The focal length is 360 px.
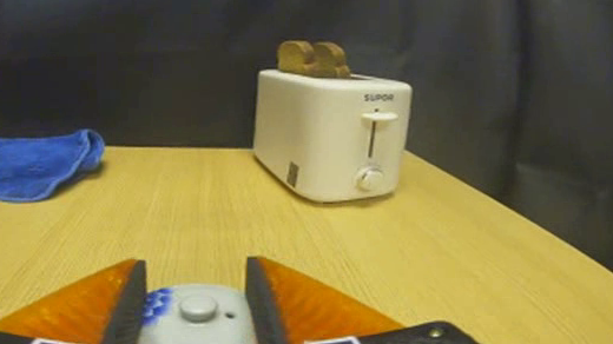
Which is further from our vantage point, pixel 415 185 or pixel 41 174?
pixel 415 185

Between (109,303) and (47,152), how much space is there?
412 mm

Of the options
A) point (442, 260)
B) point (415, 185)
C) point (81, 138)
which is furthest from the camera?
point (415, 185)

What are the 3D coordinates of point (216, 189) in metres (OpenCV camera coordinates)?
(-0.114, 0.025, 0.443)

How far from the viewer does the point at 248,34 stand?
0.52 metres

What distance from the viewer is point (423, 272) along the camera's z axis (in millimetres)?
324

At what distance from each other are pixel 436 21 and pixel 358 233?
496mm

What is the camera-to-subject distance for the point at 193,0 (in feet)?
1.54

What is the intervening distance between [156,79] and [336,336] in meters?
0.53

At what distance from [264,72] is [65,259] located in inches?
15.82

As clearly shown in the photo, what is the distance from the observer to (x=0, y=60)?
15.64 inches

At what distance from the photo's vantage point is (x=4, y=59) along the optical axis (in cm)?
39.9

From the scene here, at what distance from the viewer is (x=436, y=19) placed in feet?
1.96

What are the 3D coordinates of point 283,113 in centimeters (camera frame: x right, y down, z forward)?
(-2.8, -8.4, 45.7)

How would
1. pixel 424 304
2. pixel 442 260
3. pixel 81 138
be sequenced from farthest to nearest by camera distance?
pixel 81 138 → pixel 442 260 → pixel 424 304

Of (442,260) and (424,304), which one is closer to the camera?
(424,304)

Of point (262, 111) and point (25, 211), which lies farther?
point (262, 111)

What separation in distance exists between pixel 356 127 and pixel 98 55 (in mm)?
407

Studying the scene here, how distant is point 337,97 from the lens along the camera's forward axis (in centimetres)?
37.6

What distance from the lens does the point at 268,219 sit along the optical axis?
15.32 inches

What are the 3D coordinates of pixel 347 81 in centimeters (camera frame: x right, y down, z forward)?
(5.0, -10.9, 38.2)

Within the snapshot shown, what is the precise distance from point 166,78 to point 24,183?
28.8cm

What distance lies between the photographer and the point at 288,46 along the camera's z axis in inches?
19.23
